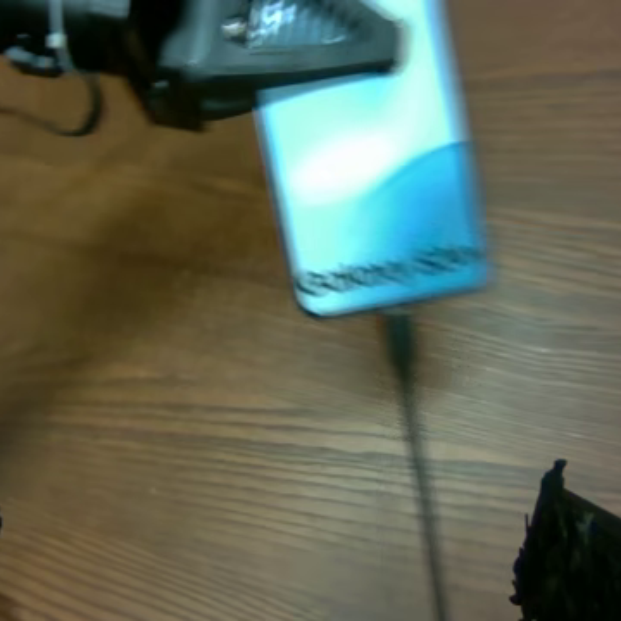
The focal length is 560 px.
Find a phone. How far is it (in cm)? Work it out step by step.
Location: (363, 135)
Endpoints: (267, 175), (467, 137)
Span in the image = sqrt((467 - 267)^2 + (175 - 137)^2) = 204 px
Physical span: about 7.9 cm
Depth = focal length * physical span / span in the image = 560 * 7.9 / 204 = 21.7 cm
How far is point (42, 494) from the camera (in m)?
0.417
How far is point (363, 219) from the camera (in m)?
0.213
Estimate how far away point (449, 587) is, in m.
0.329
